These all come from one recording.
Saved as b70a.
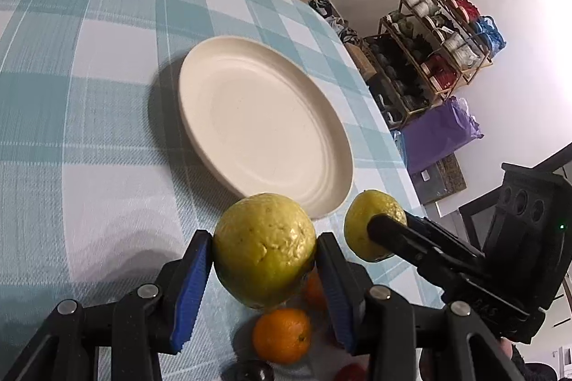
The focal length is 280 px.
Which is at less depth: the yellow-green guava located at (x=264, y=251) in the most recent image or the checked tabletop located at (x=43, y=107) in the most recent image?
the yellow-green guava
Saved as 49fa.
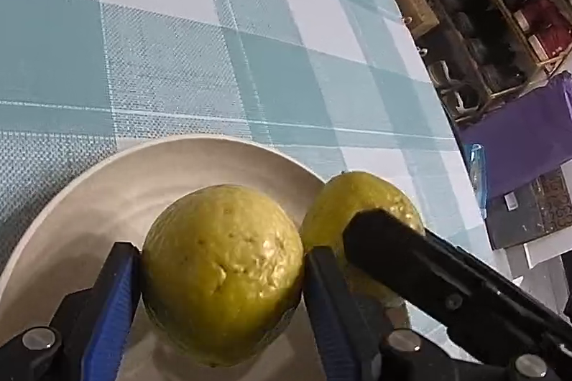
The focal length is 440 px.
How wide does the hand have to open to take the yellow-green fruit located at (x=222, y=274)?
1.8 in
